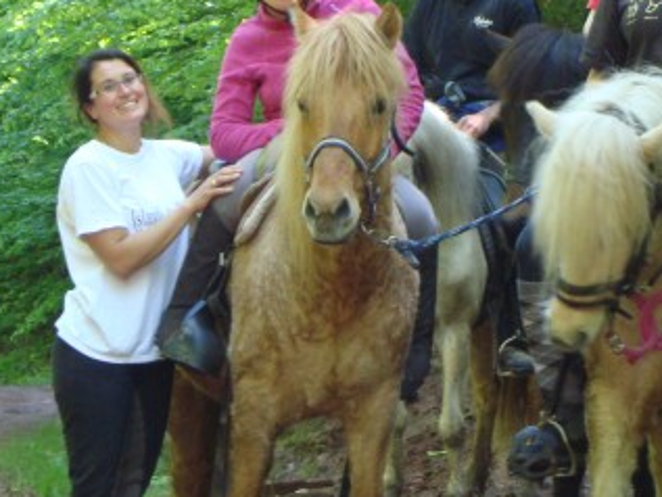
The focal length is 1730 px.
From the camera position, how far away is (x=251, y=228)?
616 centimetres

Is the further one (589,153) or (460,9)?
(460,9)

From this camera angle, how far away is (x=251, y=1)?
13.2 metres

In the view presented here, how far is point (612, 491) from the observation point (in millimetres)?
5555

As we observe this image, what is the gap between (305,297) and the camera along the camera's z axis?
590cm

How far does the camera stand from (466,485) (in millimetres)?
9472

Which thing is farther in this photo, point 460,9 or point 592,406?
point 460,9

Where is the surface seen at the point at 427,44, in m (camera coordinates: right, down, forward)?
(0.54, -1.14, 9.72)

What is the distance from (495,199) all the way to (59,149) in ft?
38.7

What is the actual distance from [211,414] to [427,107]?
2.59 m

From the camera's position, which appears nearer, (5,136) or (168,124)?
(168,124)

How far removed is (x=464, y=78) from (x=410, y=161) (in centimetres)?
100

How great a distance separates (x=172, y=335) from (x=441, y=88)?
3886 millimetres

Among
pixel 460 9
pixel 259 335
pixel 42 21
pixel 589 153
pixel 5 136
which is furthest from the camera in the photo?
pixel 5 136

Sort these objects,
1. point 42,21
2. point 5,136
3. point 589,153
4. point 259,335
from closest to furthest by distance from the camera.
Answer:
point 589,153 < point 259,335 < point 42,21 < point 5,136

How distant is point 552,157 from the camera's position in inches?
203

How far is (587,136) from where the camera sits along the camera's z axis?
5.10 metres

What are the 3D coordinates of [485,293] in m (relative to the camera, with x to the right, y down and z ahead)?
(0.84, 0.24, 9.44)

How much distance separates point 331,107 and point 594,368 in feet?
3.92

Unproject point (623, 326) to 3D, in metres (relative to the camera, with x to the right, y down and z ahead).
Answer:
(0.93, 0.25, 5.51)

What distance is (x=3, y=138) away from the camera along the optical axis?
20839 millimetres

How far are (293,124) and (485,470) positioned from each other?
4.42 meters

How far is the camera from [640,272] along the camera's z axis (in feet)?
17.6
